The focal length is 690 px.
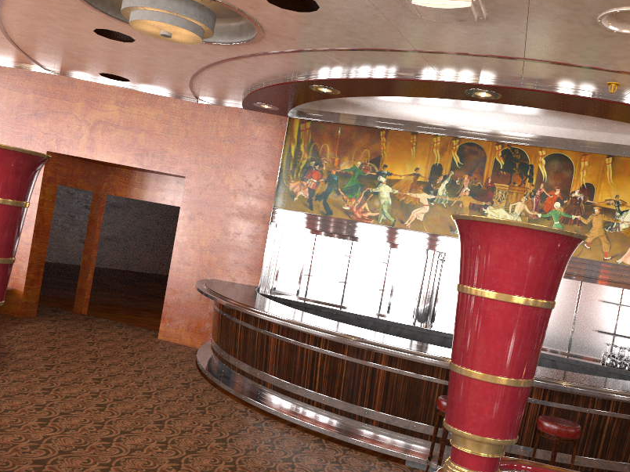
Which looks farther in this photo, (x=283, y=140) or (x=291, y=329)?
(x=283, y=140)

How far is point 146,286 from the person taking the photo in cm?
1747

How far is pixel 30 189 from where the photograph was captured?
9.07 ft

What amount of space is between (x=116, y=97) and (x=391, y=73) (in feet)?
16.6

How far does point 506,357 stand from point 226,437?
15.5ft

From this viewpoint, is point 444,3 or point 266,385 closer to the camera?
point 444,3

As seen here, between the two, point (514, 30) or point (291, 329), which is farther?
point (291, 329)

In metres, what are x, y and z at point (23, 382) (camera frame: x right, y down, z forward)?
(-2.84, 1.43, 6.83)

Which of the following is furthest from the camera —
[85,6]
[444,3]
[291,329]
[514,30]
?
[291,329]

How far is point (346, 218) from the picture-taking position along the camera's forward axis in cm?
978

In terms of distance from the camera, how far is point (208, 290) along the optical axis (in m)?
8.55

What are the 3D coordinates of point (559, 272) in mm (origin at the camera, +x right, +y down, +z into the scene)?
(677, 100, 1899)

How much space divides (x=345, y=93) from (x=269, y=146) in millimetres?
2529

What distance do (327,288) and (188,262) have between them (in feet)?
6.89

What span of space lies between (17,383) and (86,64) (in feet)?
14.7

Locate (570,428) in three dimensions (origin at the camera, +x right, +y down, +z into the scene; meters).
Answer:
(2.04, 1.54, 5.44)

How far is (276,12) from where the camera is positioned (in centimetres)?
563

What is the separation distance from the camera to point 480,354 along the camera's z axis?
190 cm

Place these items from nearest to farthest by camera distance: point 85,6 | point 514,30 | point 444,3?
point 444,3
point 514,30
point 85,6

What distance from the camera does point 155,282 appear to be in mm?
18788

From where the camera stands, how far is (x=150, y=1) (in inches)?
229

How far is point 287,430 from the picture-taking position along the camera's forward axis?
6.71 metres

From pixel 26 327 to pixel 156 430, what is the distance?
4.36m
